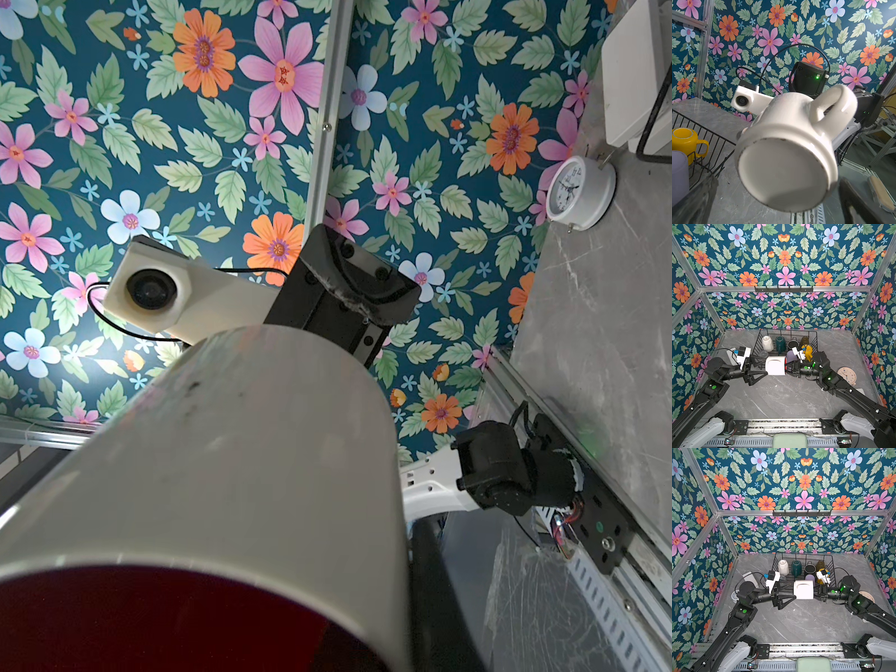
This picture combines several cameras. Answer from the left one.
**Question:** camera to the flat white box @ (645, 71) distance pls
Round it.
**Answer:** Along the camera's viewing axis, the flat white box @ (645, 71) is 39cm out.

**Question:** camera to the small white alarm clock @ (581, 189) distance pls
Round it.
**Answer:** Along the camera's viewing axis, the small white alarm clock @ (581, 189) is 48cm out.

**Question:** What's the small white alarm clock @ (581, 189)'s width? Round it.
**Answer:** Edge to edge, the small white alarm clock @ (581, 189) spans 9cm.

